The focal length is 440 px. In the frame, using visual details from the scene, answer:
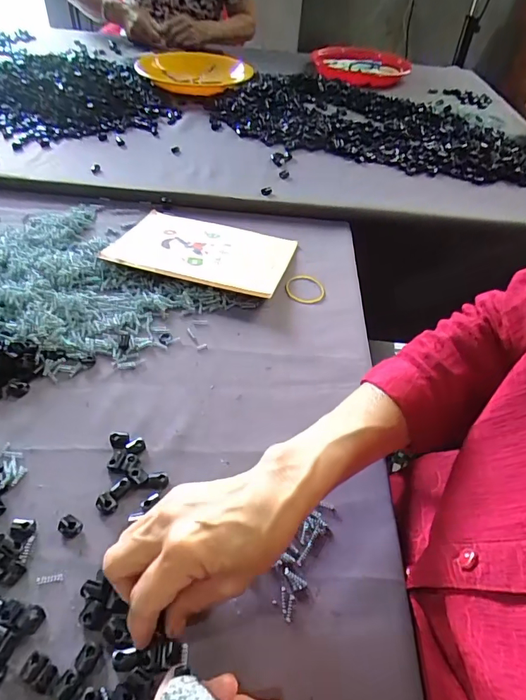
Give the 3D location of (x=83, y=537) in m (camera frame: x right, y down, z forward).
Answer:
(-0.127, 0.133, 0.311)

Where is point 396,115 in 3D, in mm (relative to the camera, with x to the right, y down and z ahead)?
(272, -477, 897)

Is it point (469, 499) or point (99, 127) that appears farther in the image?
point (99, 127)

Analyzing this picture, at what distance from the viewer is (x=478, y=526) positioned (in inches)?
10.50

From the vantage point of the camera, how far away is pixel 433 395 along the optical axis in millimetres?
319

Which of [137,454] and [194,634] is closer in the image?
[194,634]

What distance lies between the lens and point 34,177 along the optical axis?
0.650m

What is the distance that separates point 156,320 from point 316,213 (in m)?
0.310

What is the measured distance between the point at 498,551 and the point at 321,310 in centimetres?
30.9

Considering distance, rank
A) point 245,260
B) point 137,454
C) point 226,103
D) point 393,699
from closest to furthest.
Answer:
point 393,699 < point 137,454 < point 245,260 < point 226,103

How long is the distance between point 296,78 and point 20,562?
1.099 metres

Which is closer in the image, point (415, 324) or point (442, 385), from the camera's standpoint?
point (442, 385)

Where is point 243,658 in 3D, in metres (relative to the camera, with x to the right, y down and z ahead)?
(-0.012, 0.190, 0.271)

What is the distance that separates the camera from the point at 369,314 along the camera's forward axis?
0.799 meters

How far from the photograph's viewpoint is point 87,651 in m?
0.261

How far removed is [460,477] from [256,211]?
0.466 metres

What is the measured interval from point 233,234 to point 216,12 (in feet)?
3.766

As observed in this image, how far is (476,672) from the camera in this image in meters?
0.222

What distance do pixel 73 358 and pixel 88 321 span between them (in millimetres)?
52

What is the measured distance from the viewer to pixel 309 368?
44.0 cm

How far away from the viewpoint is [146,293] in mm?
495

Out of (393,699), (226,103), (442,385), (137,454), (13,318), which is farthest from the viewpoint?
(226,103)

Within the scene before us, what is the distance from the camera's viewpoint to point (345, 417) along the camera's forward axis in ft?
1.026
